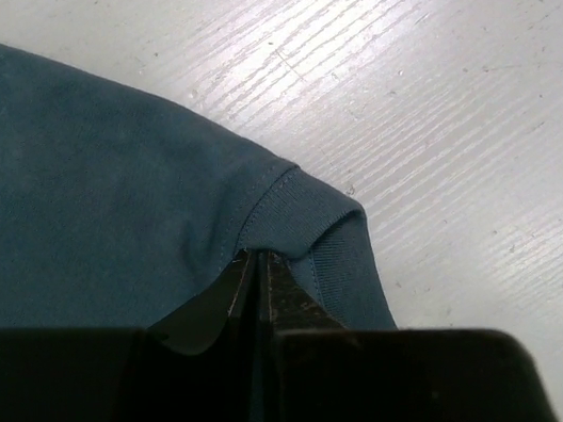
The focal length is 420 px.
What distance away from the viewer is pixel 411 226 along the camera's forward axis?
0.153m

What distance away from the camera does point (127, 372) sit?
0.034 metres

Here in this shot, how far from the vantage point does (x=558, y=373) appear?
154mm

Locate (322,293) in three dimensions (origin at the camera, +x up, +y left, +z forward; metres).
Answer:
(-0.030, -0.015, 0.154)

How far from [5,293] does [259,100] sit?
117 mm

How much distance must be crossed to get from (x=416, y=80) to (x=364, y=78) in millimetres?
19

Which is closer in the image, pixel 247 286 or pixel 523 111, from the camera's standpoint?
pixel 247 286

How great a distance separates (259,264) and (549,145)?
0.371 feet

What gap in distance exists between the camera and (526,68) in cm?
15.0

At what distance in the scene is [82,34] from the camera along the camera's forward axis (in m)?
0.153

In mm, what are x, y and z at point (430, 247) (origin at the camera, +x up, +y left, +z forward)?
(-13, -54, 153)

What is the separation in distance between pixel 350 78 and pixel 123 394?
13.9 cm

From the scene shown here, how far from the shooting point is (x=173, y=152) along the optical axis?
14.9cm

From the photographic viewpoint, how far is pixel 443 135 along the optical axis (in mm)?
152

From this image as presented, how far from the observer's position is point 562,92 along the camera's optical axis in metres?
0.150

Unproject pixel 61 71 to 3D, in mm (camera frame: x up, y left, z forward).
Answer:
(50, 79, 148)

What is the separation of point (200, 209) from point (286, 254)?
3.4cm

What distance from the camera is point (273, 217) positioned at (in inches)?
5.70

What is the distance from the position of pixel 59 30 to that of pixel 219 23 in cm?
6.0

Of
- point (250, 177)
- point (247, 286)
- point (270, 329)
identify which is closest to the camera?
point (270, 329)

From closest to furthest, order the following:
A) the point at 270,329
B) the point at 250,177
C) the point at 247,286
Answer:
the point at 270,329 → the point at 247,286 → the point at 250,177
